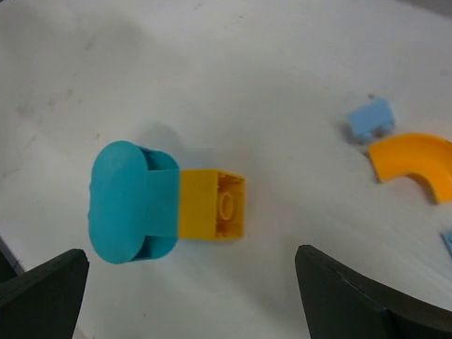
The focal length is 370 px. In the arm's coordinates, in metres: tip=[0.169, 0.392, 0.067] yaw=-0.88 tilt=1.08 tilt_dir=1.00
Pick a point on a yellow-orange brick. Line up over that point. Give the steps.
Yellow-orange brick: pixel (216, 205)
Where the gripper would land: (237, 254)
Error right in the picture ≈ 0.004 m
Error up in the picture ≈ 0.021 m
Picture right, in the arm's axes = (cos(yaw), sin(yaw)) = (cos(-0.88), sin(-0.88)) = (0.637, -0.771)
Picture up, in the arm's axes = (-sin(yaw), cos(yaw)) = (0.771, 0.637)
Move = error right × picture right + error up × picture up = 0.004 × (0.637, -0.771) + 0.021 × (0.771, 0.637) = (0.019, 0.010) m
Goal = tip + move = (0.169, 0.392) + (0.019, 0.010) = (0.188, 0.402) m
Distance to move = √(0.019² + 0.010²) = 0.021 m
Lined up to begin with (within 0.02 m)? 0.021 ≥ 0.02, so no
